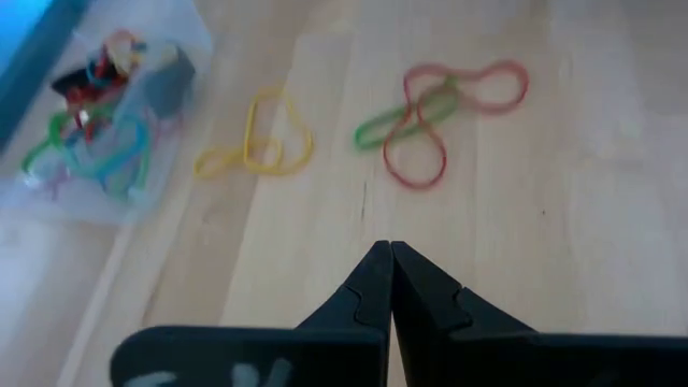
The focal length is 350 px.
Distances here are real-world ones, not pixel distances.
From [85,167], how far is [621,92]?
0.360 m

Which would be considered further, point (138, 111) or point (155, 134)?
point (155, 134)

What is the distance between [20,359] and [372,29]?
322 millimetres

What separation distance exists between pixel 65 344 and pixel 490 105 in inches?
11.93

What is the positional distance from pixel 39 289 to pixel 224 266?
13.1cm

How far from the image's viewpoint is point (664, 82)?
21.0cm

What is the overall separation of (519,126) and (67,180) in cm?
32.2

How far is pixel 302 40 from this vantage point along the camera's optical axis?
0.912 feet

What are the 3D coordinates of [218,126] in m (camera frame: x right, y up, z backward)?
(-0.095, 0.053, -0.257)

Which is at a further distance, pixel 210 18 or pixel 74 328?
pixel 210 18

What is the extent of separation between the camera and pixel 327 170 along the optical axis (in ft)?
0.741

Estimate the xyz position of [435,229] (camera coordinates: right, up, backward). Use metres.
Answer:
(0.050, -0.018, -0.198)

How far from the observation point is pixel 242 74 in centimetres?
27.4

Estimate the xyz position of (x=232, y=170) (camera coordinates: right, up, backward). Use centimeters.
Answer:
(-7.8, 1.9, -23.9)

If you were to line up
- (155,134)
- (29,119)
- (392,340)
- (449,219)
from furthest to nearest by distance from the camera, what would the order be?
(29,119)
(155,134)
(449,219)
(392,340)

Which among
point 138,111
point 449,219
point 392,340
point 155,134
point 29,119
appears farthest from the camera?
point 29,119

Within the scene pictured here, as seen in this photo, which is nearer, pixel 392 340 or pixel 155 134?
pixel 392 340

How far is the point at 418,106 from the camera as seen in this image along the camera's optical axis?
0.233 m

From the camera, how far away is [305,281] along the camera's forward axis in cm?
19.9

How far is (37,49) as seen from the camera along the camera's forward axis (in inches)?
12.49

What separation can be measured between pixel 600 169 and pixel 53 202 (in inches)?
14.41

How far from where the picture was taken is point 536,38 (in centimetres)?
24.0

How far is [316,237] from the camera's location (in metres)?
0.209
